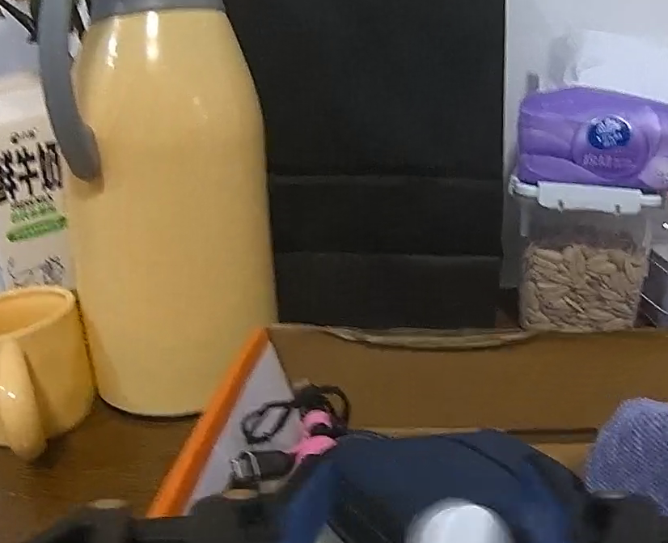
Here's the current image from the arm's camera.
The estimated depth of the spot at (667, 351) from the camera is 29.8 cm.
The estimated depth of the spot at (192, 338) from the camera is 36.6 cm.
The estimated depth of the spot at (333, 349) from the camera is 32.4 cm.
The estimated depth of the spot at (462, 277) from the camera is 46.8 cm.
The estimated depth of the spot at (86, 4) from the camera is 42.4 cm.
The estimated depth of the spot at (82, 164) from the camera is 31.5 cm.
